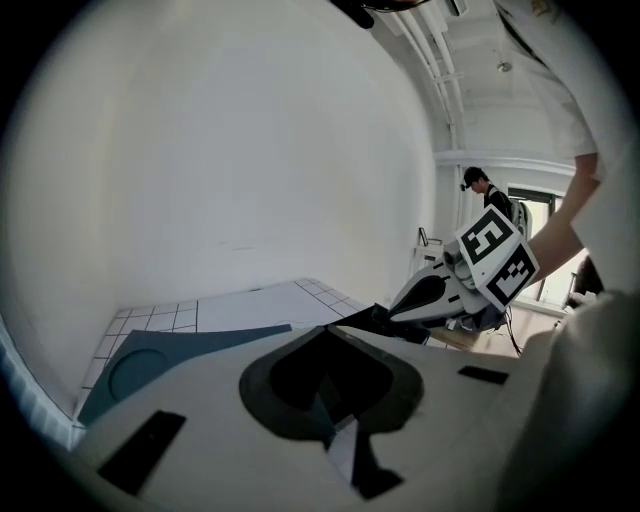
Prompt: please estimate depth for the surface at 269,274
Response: 452 mm

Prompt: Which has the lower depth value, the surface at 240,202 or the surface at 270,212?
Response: the surface at 240,202

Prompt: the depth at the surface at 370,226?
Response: 764 mm

